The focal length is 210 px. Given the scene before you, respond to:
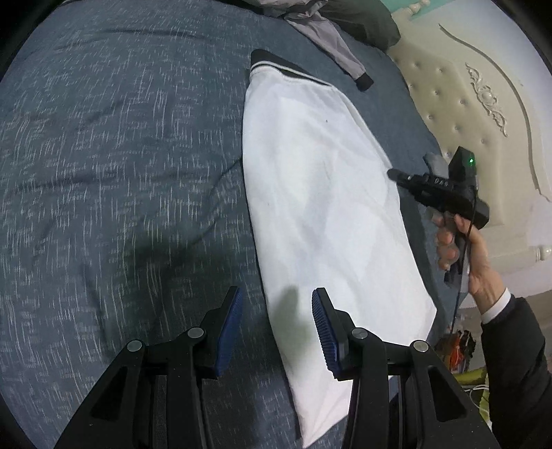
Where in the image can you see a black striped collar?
(269, 58)

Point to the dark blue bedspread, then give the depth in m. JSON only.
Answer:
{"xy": [121, 155], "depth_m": 0.111}

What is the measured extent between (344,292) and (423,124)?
0.897 metres

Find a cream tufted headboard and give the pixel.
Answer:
[476, 104]

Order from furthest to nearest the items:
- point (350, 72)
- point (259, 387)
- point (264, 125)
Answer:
point (350, 72), point (264, 125), point (259, 387)

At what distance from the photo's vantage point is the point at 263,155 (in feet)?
0.531

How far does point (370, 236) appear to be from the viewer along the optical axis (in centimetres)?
20.2

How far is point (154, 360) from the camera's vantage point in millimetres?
59

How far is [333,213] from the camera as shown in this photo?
0.184 meters

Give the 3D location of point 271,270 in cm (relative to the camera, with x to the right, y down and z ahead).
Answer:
(-0.4, 2.5, 15.1)

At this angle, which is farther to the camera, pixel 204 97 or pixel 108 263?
pixel 204 97

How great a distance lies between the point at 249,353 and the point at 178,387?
9.9cm

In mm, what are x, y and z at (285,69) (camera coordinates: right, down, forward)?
(9, -177, 176)

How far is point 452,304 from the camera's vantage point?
1.376 feet

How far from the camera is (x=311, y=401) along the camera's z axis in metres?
0.138

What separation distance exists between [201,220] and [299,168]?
0.091 m

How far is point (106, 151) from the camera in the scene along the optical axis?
0.104m

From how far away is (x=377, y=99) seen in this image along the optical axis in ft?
1.387

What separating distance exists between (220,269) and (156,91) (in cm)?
16.0

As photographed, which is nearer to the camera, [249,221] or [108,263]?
[108,263]
